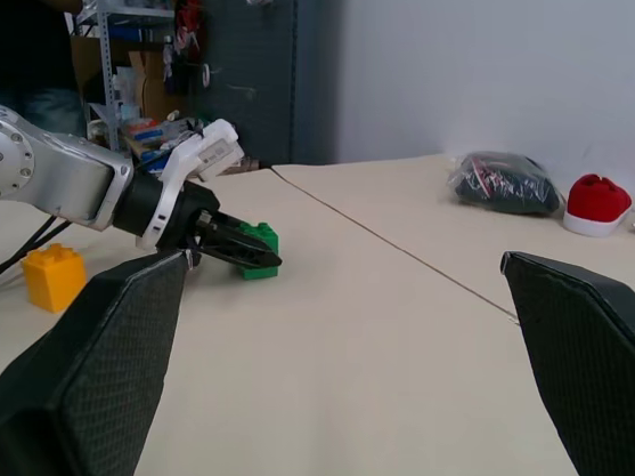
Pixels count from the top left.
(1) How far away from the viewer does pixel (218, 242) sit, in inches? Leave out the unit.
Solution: 14.2
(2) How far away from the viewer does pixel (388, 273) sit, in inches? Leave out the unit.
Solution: 16.4
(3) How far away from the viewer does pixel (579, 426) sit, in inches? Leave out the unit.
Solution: 2.9
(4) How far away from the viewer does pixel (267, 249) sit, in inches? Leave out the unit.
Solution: 14.9
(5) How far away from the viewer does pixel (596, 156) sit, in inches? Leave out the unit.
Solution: 26.5
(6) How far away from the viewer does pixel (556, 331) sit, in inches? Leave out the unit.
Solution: 3.2
